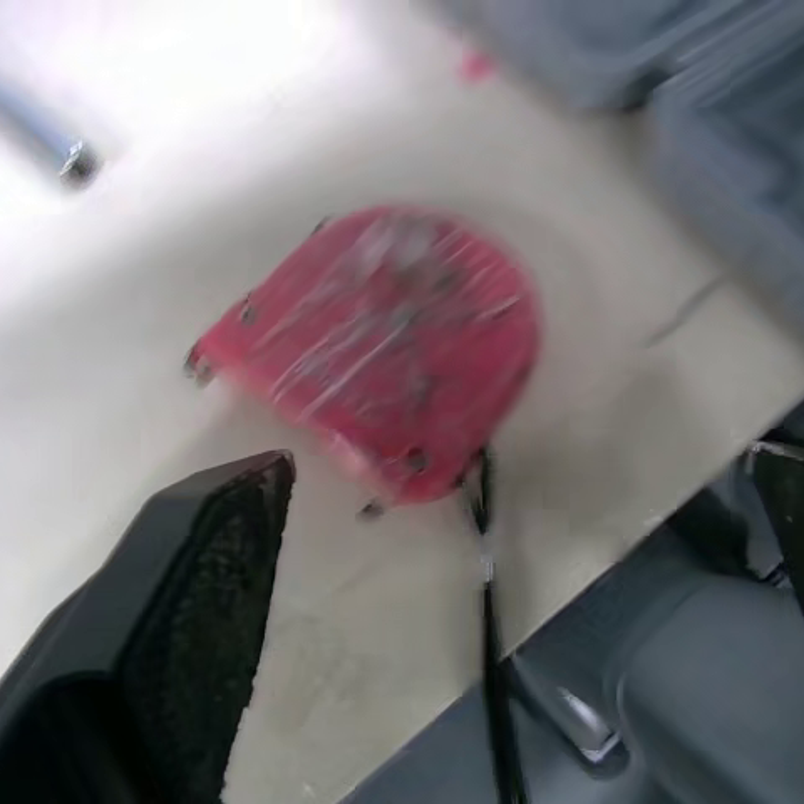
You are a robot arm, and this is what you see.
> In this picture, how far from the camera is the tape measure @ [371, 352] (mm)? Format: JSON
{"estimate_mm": 128}
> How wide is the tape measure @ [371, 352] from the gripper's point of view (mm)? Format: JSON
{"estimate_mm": 57}
